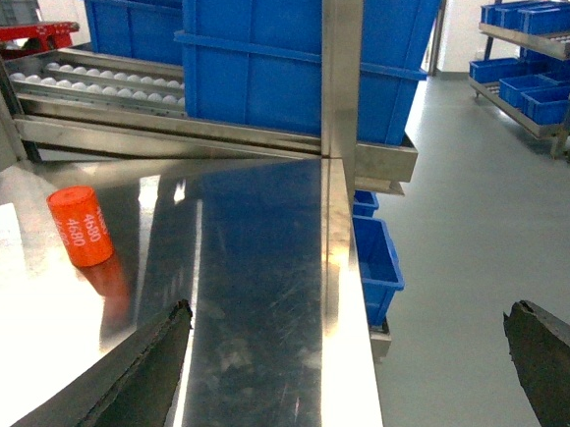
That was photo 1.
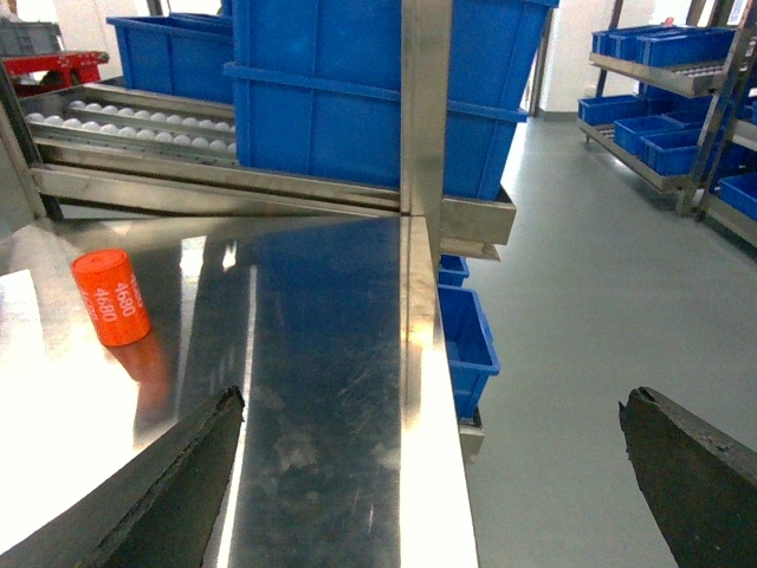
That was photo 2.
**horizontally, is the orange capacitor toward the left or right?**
left

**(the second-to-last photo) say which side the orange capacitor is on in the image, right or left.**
left

